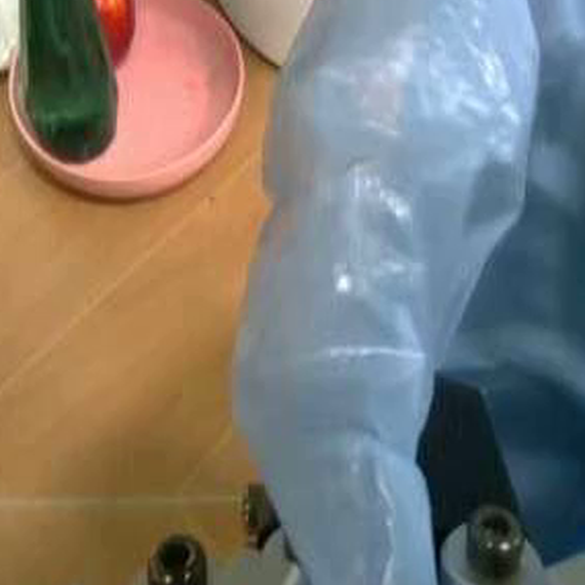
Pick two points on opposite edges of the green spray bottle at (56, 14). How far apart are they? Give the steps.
Physical size ≈ 5.9 cm
Endpoints: (18, 20), (96, 9)
Size in the image = √((96 − 18)² + (20 − 9)²) = 79 px
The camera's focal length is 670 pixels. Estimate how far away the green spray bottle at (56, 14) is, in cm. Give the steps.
Depth = focal length × physical size / size in the image = 670 × 5.9 / 79 = 50.0 cm
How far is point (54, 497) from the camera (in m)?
0.458
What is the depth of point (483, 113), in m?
0.103
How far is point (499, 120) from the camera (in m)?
0.105
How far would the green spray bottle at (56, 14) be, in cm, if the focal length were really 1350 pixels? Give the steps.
Depth = focal length × physical size / size in the image = 1350 × 5.9 / 79 = 100.8 cm
